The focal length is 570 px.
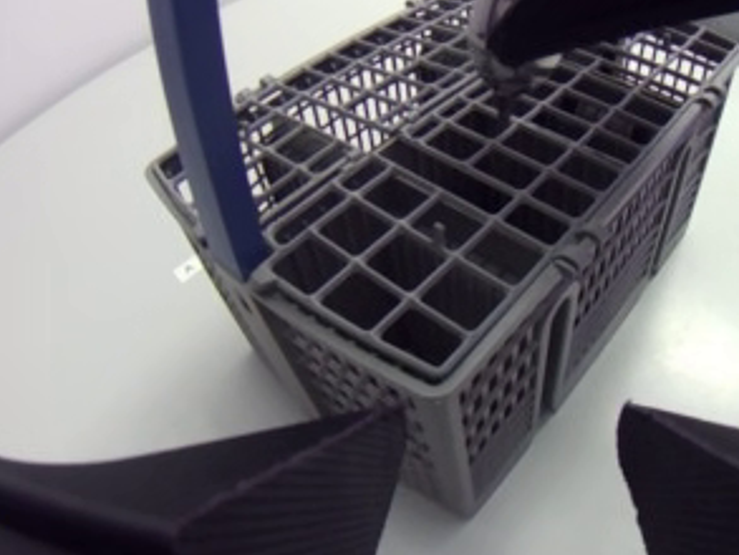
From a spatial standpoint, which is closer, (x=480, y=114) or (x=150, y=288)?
(x=480, y=114)

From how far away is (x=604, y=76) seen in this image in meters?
0.195

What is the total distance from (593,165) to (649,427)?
105 millimetres

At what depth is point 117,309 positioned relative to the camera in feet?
1.082

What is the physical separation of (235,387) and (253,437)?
0.210 metres

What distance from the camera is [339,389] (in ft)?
0.588

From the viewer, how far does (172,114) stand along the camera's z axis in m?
0.131

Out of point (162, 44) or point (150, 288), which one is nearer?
point (162, 44)

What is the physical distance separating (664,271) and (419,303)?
196mm

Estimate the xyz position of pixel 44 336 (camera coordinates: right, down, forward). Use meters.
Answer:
(-0.215, 0.037, 0.328)

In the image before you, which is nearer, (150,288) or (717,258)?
(717,258)

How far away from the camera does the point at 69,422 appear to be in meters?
0.283

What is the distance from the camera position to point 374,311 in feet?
0.508

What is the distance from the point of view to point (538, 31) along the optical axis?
0.357ft

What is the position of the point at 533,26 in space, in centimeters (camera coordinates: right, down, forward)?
(3.2, -5.3, 10.8)

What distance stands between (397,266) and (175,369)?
0.601 ft

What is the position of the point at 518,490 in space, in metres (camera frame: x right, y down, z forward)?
(0.058, 0.089, 0.219)

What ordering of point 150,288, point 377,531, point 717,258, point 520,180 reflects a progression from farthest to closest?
point 150,288 → point 717,258 → point 520,180 → point 377,531

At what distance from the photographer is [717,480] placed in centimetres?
5.9

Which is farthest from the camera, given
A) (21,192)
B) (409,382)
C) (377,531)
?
(21,192)

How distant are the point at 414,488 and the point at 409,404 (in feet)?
0.321

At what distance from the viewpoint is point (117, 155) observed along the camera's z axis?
0.445 meters

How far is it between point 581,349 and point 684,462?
15.3 centimetres
